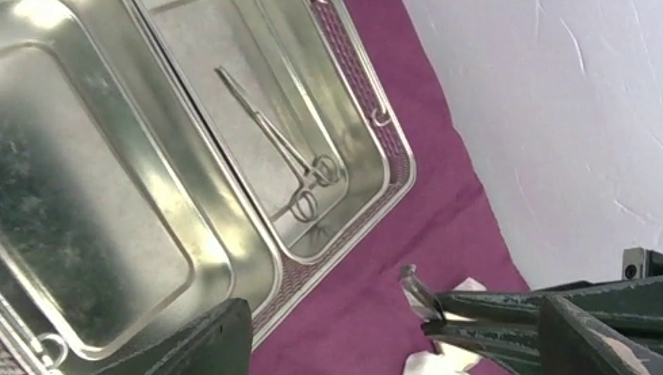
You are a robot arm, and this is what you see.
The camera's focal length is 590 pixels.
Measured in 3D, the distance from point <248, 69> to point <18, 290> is 24.0cm.
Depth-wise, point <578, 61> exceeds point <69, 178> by 29.6cm.
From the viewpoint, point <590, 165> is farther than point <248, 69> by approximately 21.2cm.
